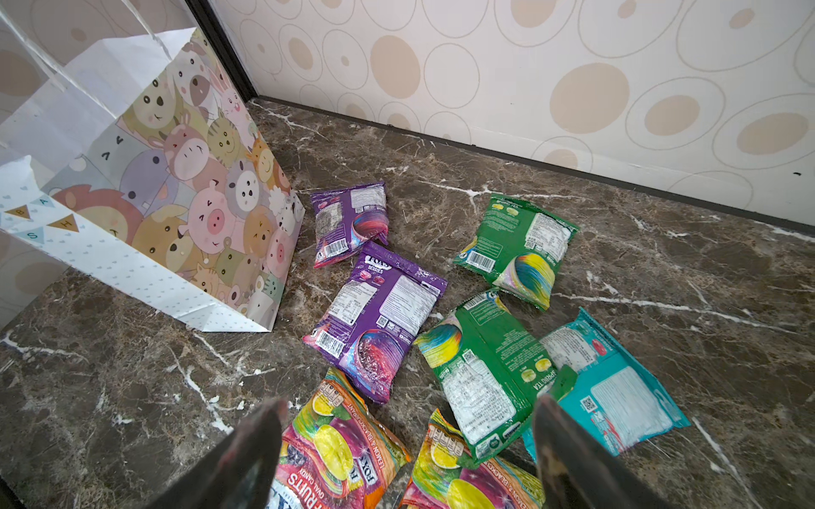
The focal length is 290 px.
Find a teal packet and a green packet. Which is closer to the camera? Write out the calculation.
Teal packet: at (618, 401), depth ≈ 29.2 cm
Green packet: at (516, 250), depth ≈ 39.5 cm
Depths: 29.2 < 39.5
Closer: teal packet
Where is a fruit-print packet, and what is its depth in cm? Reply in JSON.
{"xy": [344, 457], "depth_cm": 29.2}
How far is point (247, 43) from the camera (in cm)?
64.4
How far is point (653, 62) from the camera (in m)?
0.372
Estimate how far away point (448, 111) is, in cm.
55.8
